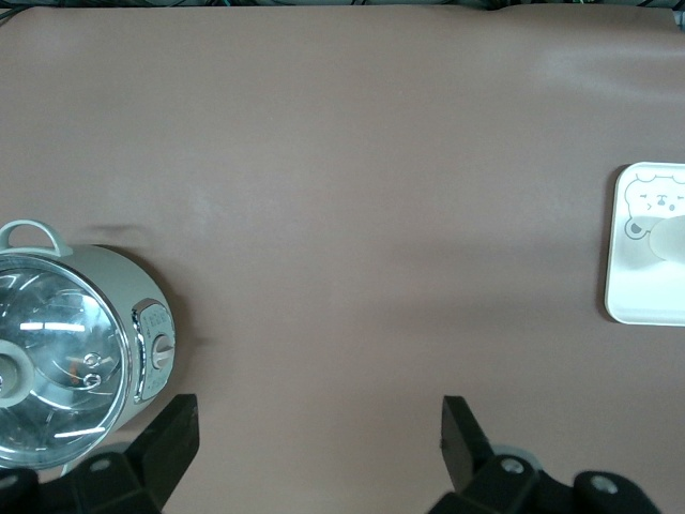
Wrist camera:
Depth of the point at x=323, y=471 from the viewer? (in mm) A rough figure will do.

Approximately 595 mm.

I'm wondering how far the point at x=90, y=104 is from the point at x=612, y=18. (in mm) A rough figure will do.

714 mm

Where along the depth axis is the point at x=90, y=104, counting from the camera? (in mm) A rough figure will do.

560 mm, roughly.

